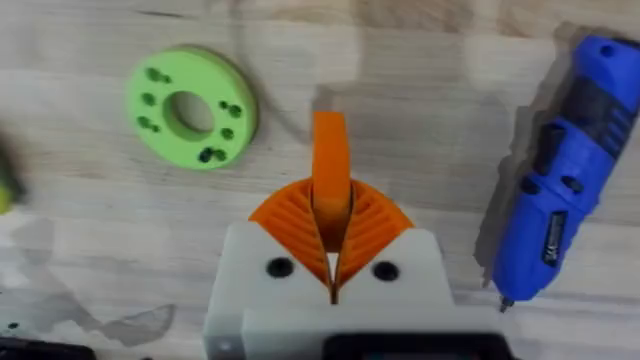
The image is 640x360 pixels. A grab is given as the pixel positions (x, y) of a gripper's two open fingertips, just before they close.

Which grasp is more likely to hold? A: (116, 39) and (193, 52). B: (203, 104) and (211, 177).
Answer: B

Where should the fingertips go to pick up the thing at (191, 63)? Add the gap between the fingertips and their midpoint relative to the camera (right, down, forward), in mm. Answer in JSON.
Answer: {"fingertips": [[138, 48], [193, 104]], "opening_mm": 51, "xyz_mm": [-113, -70, 262]}

